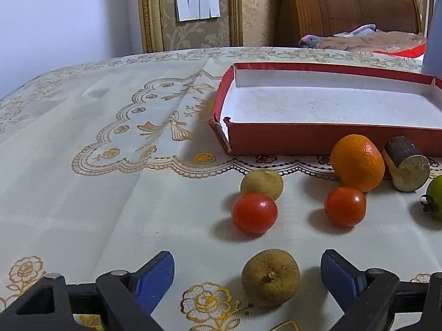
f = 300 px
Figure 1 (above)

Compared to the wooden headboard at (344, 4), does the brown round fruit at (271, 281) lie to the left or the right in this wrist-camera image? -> left
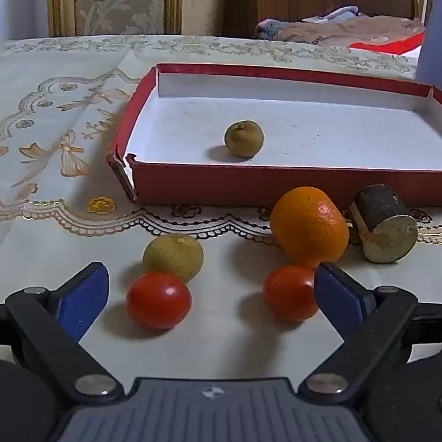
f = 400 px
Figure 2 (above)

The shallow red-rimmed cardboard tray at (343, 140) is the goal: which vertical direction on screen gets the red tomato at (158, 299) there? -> up
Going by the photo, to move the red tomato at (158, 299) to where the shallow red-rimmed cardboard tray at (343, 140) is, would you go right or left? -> right
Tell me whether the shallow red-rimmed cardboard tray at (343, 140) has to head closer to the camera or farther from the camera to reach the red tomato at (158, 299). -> closer
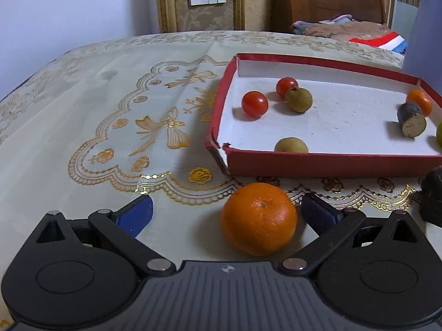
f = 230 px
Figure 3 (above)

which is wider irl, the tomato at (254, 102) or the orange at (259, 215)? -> the orange
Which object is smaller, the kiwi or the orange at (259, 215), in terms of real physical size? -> the kiwi
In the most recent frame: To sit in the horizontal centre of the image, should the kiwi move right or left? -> left
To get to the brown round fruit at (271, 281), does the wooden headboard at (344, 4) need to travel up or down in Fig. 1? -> down
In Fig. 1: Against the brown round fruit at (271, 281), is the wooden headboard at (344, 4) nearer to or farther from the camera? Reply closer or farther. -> farther
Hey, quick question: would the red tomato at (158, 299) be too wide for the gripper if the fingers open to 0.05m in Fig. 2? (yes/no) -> no
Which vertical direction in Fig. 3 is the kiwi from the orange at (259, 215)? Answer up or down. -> up
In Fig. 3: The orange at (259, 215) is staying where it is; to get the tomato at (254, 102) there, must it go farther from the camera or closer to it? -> closer
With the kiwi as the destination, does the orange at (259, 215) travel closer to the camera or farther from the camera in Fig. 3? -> farther
